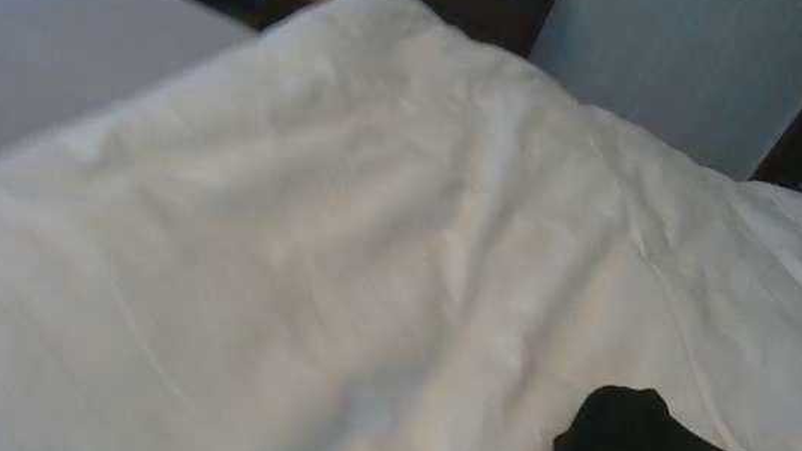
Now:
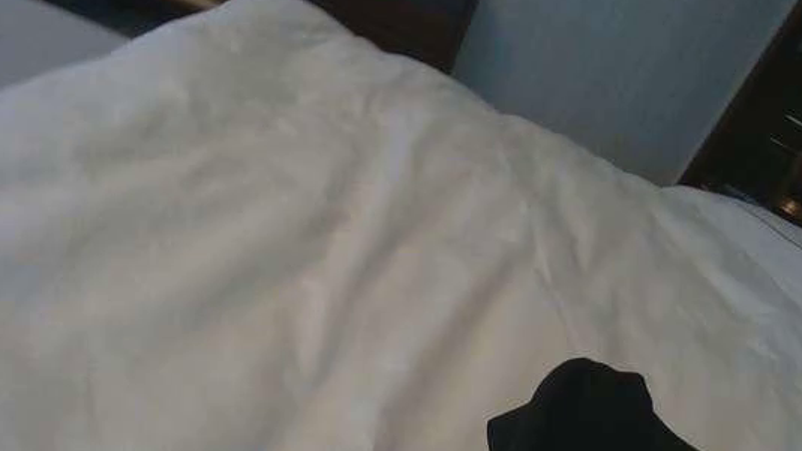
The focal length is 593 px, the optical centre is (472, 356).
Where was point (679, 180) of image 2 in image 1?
[753, 175]
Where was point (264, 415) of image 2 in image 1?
[431, 332]
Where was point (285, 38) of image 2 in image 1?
[393, 26]
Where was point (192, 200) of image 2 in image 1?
[353, 160]
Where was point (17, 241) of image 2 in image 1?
[244, 181]
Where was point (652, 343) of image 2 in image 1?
[739, 316]
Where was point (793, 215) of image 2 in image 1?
out of view
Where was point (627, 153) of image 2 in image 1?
[696, 151]
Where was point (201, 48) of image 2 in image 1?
[333, 33]
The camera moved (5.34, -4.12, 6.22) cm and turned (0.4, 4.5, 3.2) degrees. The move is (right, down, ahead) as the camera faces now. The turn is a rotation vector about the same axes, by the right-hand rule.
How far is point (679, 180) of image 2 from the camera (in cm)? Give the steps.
In image 1: (753, 175)
Lens distortion: small
Corrected for the turn = (753, 175) rotated by (-0.4, -4.5, -3.2) degrees = (687, 172)
Shift in x = 687 - 679 = 8 px, too small to triangulate
Estimated depth ≈ 350.7 cm
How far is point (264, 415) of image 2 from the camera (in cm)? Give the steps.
In image 1: (431, 332)
Lens distortion: small
Corrected for the turn = (431, 332) rotated by (-0.4, -4.5, -3.2) degrees = (383, 340)
Shift in x = 383 - 264 = 119 px
Pixels from centre = 383 - 472 = -89 px
Depth = (focal length * move right - pixels from centre * move ahead) / shift = (593 * 5.34 - (-89) * 6.22) / 119 = (3166.62 - (-553.58)) / 119 = 3720.2 / 119 = 31.3 cm
